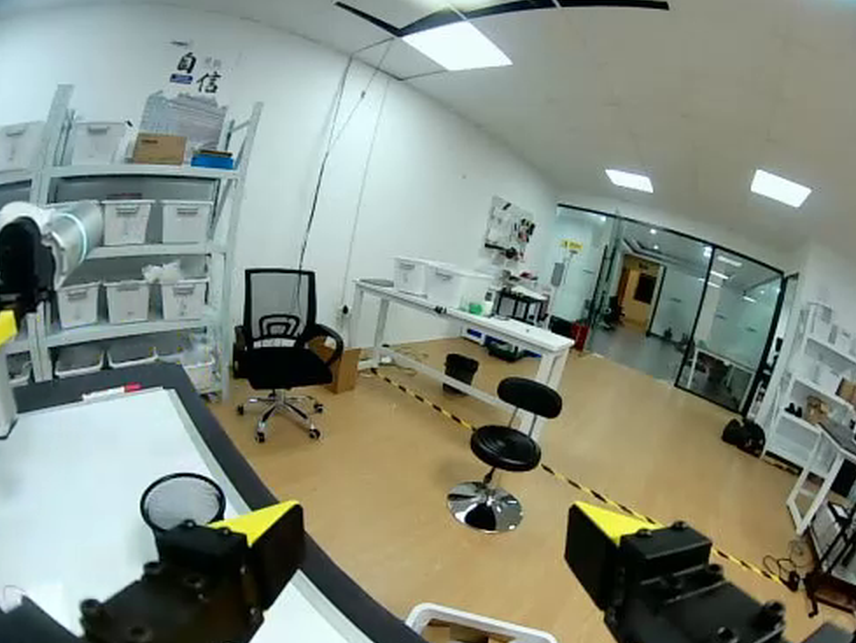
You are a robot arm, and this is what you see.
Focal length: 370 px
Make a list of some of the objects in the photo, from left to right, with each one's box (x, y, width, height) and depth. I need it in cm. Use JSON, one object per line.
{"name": "white plastic bin", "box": [105, 280, 46, 44], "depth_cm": 144.3}
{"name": "brown cardboard box", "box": [133, 133, 53, 32], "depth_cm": 116.8}
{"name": "white plastic bin", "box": [161, 200, 53, 44], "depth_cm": 153.7}
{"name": "white plastic bin", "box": [161, 280, 46, 39], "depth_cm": 167.1}
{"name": "black office chair", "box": [238, 268, 105, 174], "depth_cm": 197.3}
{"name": "white table", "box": [347, 280, 225, 151], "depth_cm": 191.2}
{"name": "white plastic bin", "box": [394, 258, 33, 38], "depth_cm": 240.4}
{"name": "black trash can", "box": [443, 354, 37, 40], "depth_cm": 283.9}
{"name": "black office chair", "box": [448, 377, 114, 156], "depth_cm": 171.2}

